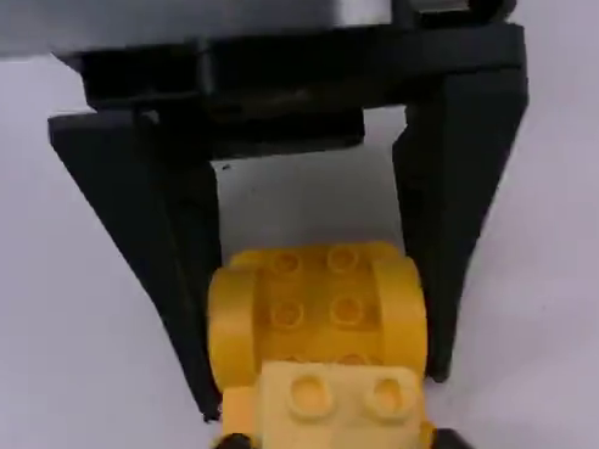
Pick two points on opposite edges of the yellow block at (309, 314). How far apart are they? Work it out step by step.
Real span ~ 5.3 cm
Endpoints: (209, 322), (424, 306)
Span in pixels = sqrt((424 - 209)**2 + (322 - 306)**2) = 216 px
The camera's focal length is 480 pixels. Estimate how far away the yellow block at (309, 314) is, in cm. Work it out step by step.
Depth = focal length * real span / span in pixels = 480 * 5.3 / 216 = 11.8 cm
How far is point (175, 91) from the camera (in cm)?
10.1
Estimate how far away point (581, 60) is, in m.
0.210
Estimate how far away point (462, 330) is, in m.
0.152
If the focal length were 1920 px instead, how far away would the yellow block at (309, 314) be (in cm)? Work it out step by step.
Depth = focal length * real span / span in pixels = 1920 * 5.3 / 216 = 47.1 cm
